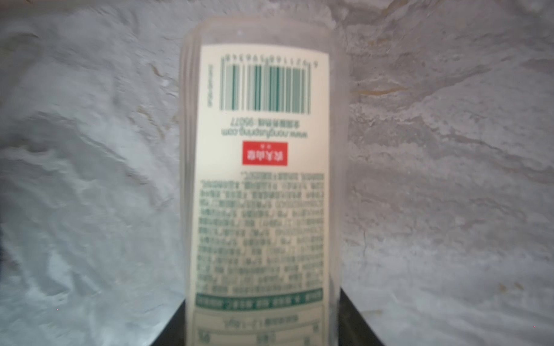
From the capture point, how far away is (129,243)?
0.155 m

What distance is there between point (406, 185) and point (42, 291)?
295 millimetres

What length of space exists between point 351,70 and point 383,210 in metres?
0.087

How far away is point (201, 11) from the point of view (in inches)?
6.03

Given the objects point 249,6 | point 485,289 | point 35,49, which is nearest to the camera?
point 485,289

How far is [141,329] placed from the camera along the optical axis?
150mm

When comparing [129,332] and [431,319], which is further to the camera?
[129,332]

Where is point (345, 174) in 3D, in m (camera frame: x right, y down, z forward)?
(0.044, 0.001, 0.134)

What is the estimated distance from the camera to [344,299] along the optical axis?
2.71 inches

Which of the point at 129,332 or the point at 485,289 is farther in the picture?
the point at 129,332

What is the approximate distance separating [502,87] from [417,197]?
75 millimetres

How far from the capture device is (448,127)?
127 millimetres

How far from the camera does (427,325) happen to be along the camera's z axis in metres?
0.125

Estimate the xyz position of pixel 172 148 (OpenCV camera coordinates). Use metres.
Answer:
(-0.081, -0.018, 0.152)

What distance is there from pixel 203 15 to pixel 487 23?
0.611ft

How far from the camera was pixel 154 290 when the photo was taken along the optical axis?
0.492 feet

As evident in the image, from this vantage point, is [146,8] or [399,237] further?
[146,8]

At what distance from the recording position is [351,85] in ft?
0.444

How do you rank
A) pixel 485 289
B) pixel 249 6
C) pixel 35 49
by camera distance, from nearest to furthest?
1. pixel 485 289
2. pixel 249 6
3. pixel 35 49

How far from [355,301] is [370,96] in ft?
0.398

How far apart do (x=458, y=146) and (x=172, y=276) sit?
0.204 meters

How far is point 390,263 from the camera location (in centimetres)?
12.9

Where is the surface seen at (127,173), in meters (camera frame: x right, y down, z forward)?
(-0.120, 0.000, 0.157)
